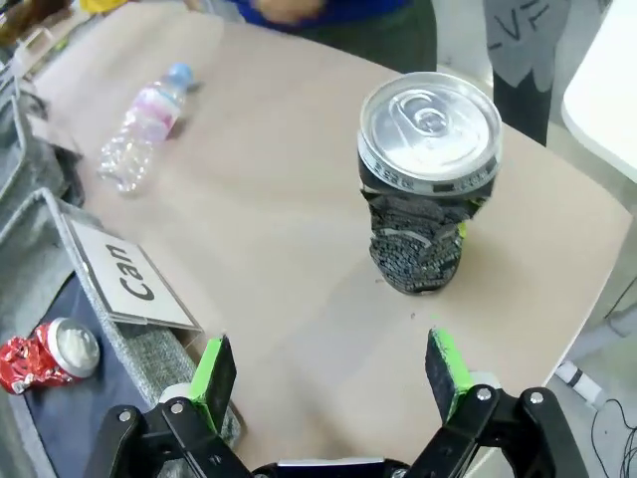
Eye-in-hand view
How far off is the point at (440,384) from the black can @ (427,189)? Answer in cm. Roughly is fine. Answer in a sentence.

The 3D distance between the black can @ (427,189) and the point at (440,384) comes to 7 centimeters.

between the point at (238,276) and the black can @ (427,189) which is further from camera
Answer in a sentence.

When the point at (238,276) and the black can @ (427,189) are compared by camera distance, the farther is the point at (238,276).

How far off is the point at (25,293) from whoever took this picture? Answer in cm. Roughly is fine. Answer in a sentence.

The point at (25,293) sits 30 centimeters from the camera.

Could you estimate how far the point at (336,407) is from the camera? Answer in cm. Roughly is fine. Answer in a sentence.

From where the picture was taken, the point at (336,407) is about 21 centimeters away.

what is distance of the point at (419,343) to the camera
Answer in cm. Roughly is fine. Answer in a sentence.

The point at (419,343) is at a depth of 22 centimeters.

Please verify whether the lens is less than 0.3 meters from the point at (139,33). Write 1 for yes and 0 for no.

0

